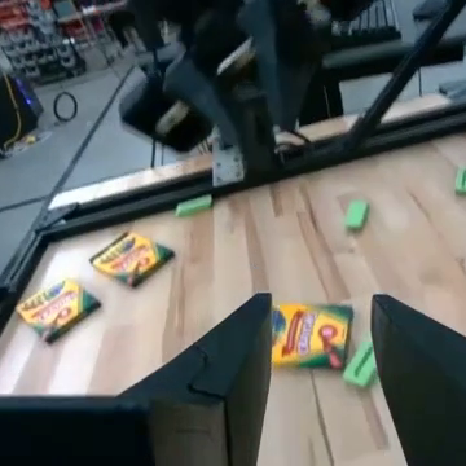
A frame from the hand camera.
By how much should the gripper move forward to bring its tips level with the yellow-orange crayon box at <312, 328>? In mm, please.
248 millimetres
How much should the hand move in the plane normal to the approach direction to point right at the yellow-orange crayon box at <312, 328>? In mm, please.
right by 17 millimetres / down by 162 millimetres
